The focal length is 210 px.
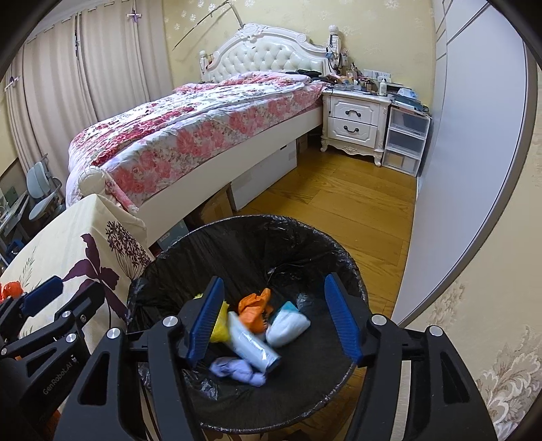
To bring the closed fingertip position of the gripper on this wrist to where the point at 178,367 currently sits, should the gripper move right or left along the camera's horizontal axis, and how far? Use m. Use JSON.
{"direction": "left", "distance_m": 0.033}

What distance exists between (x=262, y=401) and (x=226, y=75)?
2.845 metres

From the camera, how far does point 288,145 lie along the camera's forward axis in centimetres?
132.3

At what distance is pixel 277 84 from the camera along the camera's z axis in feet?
3.682

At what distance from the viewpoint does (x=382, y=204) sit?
45.64 inches

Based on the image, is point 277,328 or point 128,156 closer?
point 277,328

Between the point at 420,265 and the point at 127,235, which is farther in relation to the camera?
the point at 420,265

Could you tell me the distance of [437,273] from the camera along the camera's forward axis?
1.256ft

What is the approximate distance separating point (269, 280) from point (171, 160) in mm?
599

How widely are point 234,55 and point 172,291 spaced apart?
2.623 metres

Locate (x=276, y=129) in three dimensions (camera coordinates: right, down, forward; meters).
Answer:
(0.017, -0.570, 1.112)

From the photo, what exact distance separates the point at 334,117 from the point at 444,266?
144.7 cm

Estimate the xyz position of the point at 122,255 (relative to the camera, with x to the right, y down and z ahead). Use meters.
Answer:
(-0.268, 0.049, 0.296)

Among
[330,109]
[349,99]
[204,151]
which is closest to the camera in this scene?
[204,151]

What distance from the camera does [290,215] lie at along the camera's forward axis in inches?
45.10

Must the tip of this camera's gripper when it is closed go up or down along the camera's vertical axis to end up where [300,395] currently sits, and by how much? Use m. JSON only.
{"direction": "down", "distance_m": 0.114}

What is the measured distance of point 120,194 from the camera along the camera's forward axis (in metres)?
0.496

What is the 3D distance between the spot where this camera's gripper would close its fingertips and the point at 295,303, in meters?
0.185

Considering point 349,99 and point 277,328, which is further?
point 349,99

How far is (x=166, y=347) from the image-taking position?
2.23 inches

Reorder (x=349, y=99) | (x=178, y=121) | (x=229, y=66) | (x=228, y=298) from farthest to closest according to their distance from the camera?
(x=229, y=66) > (x=349, y=99) > (x=178, y=121) > (x=228, y=298)

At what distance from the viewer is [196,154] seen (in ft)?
2.462

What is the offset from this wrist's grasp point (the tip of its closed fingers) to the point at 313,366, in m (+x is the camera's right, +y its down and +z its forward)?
(0.040, 0.106, 0.049)

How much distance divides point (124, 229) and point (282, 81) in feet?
4.463

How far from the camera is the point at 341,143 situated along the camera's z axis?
155.8 centimetres

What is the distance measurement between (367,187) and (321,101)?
0.778 meters

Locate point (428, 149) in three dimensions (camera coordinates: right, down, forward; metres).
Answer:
(1.188, -0.605, 1.193)
